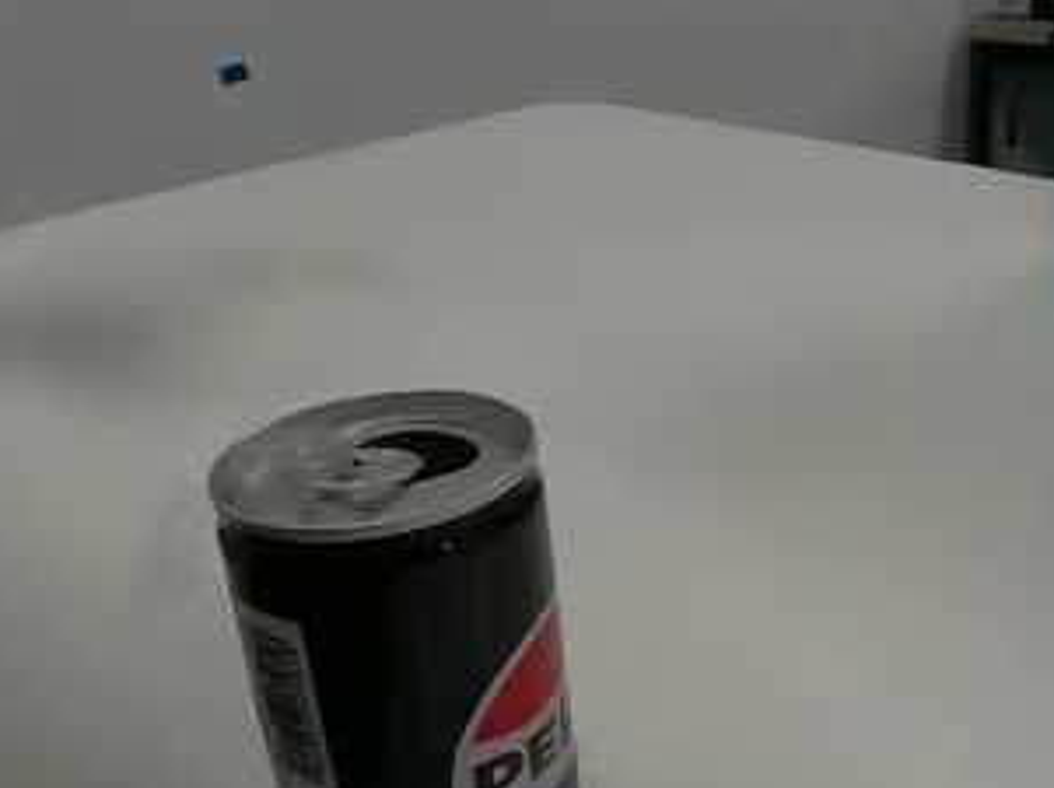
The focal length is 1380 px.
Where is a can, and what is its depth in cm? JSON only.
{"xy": [400, 635], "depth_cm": 20.1}
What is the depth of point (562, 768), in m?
0.231
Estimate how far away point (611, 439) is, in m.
0.469
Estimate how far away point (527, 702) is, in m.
0.216
